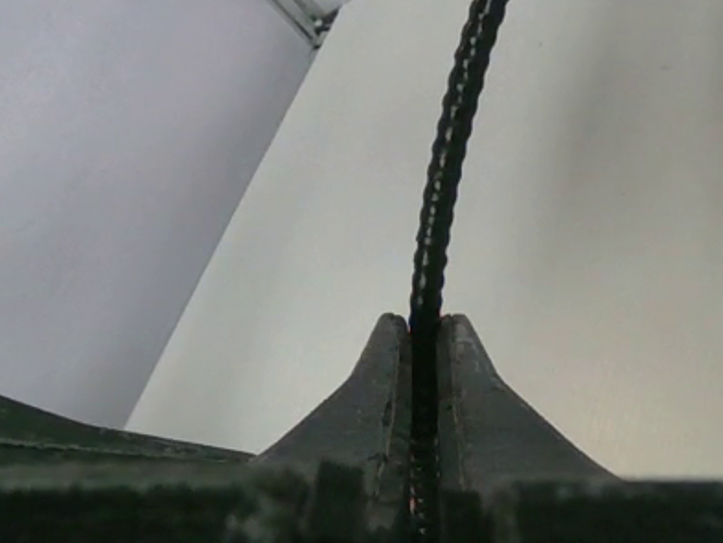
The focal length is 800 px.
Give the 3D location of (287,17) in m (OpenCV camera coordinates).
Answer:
(-0.089, -0.315, 0.982)

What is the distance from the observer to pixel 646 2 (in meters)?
0.617

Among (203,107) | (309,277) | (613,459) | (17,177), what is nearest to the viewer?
(613,459)

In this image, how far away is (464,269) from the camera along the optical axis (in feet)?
1.949

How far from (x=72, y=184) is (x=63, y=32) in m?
0.150

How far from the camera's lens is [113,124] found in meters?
0.833

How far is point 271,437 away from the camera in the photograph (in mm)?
635

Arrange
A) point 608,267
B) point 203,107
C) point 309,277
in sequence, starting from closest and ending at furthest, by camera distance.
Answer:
1. point 608,267
2. point 309,277
3. point 203,107

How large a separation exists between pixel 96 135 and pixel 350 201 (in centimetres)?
28.4

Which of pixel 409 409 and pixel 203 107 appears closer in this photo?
pixel 409 409

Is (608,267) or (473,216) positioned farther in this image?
(473,216)

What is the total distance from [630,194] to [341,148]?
0.331m

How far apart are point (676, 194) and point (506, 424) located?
0.462 m

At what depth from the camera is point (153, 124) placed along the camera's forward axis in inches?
34.02

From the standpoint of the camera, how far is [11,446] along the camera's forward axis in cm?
16.7

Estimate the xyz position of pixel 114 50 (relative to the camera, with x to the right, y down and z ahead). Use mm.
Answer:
(-252, -228, 830)

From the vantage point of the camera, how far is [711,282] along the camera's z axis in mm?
459

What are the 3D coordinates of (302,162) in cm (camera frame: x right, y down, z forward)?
(-5.8, -11.1, 81.0)

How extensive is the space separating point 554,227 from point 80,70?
0.514 meters

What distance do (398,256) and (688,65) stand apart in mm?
267

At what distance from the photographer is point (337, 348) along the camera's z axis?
63.9 cm

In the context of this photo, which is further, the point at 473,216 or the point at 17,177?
the point at 17,177

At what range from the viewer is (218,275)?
0.802 metres
